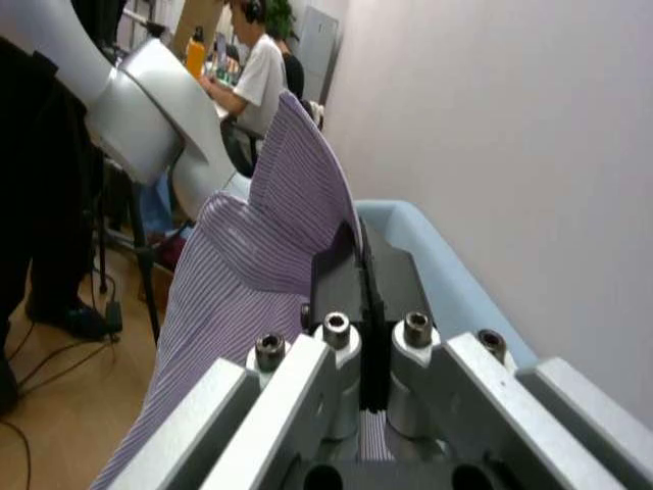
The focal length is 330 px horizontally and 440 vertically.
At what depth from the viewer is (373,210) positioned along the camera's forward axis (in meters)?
1.493

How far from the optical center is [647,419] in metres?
0.570

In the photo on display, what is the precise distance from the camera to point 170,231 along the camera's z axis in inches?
67.23

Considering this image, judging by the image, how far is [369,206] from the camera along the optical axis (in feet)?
4.893

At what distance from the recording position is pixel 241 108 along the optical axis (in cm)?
190.0

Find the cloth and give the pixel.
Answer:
(255, 260)

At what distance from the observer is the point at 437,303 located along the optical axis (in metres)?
1.057

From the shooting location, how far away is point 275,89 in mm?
1942
